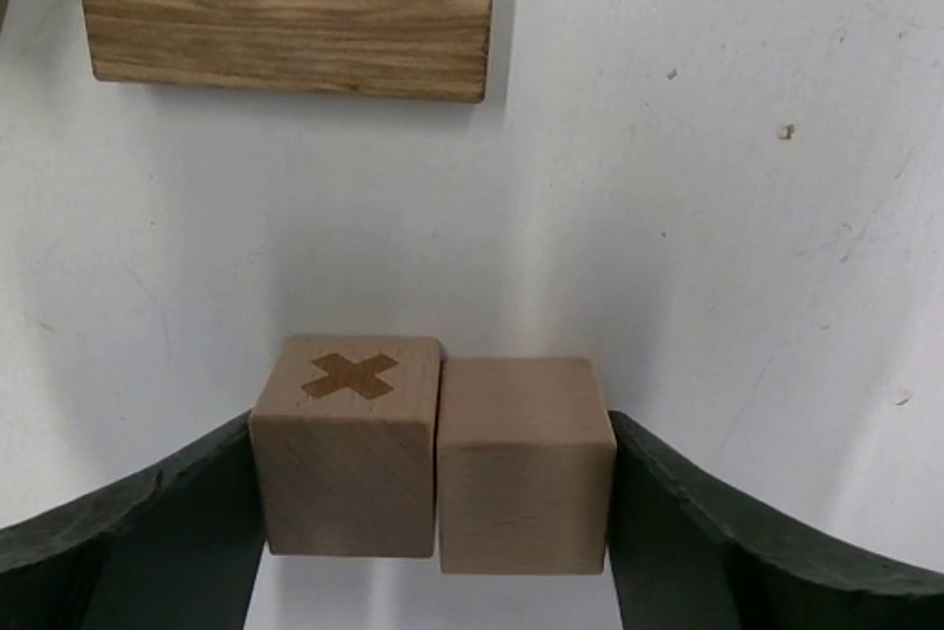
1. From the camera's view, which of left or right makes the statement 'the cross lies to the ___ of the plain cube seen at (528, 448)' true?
left
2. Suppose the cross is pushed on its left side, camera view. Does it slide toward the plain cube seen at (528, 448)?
yes
